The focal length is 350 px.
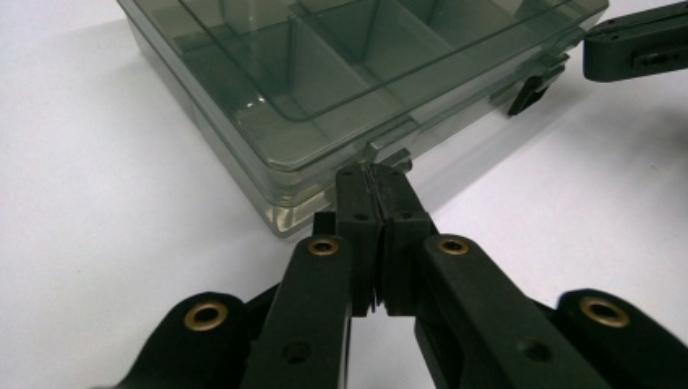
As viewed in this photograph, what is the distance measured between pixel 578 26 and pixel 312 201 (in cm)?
15.8

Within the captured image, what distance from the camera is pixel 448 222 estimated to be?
0.153 m

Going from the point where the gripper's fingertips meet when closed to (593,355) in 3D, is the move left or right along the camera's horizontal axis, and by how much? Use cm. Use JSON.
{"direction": "right", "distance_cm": 2.8}

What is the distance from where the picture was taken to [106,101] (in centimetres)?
15.5

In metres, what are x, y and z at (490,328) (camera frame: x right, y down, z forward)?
(0.022, 0.020, 0.052)

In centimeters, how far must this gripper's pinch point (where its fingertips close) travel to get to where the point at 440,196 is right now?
5.8

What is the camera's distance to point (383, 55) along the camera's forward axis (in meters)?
0.176

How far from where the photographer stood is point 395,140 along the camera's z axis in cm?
11.3

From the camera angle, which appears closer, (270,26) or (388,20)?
(270,26)

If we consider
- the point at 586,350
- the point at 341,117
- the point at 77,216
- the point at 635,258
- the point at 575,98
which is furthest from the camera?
the point at 575,98

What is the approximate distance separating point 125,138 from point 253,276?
0.082 meters

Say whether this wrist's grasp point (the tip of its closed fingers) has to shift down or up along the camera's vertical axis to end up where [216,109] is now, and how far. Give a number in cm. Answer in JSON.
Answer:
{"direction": "up", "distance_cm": 2.7}

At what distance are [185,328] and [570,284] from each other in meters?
0.152

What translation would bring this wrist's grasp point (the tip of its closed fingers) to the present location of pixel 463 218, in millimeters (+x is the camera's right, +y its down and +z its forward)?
(43, 8, 44)

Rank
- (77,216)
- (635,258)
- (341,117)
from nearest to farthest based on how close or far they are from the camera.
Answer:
1. (341,117)
2. (77,216)
3. (635,258)

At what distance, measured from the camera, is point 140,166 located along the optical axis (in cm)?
14.2

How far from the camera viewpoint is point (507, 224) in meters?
0.158

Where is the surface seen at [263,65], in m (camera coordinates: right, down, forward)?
(-0.033, -0.053, 0.144)

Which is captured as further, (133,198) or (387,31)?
(387,31)

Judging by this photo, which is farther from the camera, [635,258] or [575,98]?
[575,98]

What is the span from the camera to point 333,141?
0.102m

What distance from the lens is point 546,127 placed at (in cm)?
19.7

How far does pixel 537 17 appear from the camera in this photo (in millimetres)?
159

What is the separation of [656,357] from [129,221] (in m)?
0.148

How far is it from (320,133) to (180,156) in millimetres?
76

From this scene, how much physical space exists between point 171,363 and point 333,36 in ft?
0.488

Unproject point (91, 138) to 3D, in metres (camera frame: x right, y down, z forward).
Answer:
(-0.104, -0.023, 0.144)
